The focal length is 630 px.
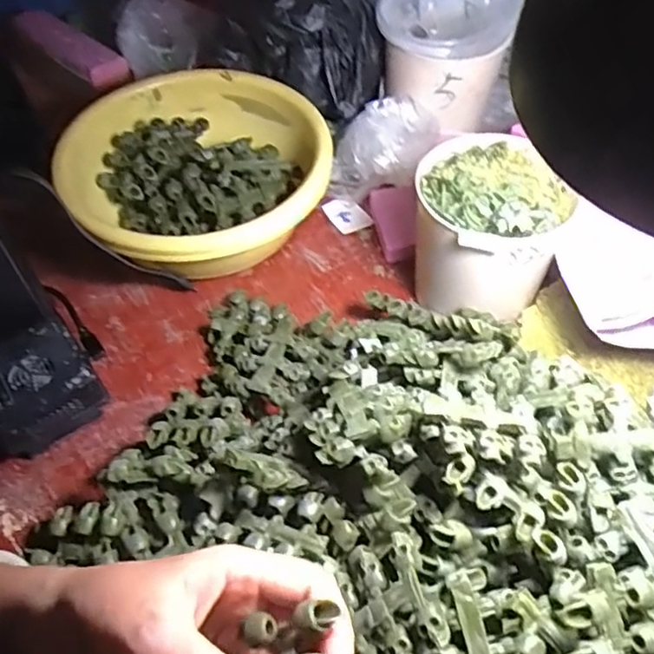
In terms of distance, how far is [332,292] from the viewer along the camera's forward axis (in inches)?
21.44

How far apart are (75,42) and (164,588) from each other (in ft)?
2.12

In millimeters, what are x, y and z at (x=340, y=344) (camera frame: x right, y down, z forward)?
(10, 13, 456)

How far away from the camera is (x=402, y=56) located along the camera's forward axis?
0.56m

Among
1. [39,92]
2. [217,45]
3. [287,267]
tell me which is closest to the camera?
[287,267]

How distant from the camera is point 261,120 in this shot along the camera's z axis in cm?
59.6

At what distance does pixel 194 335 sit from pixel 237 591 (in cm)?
26.8

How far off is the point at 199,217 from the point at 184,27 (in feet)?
0.85

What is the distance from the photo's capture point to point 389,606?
0.992 ft

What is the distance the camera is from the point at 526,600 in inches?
11.45

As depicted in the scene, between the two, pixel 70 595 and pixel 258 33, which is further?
pixel 258 33

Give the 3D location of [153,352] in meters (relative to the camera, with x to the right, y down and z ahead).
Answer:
(-0.139, 0.021, 0.503)

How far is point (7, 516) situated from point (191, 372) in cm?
15.8

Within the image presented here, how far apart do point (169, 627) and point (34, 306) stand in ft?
0.96

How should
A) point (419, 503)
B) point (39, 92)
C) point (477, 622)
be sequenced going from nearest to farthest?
point (477, 622) < point (419, 503) < point (39, 92)

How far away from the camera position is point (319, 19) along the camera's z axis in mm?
549

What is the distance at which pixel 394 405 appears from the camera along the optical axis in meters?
0.36

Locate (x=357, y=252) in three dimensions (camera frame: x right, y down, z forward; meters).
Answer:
(0.028, -0.067, 0.565)

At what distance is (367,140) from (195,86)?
169 millimetres

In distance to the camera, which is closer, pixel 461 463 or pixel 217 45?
pixel 461 463

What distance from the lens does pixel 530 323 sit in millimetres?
488

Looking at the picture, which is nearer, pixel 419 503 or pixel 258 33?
pixel 419 503

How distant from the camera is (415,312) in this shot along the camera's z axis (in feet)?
1.54
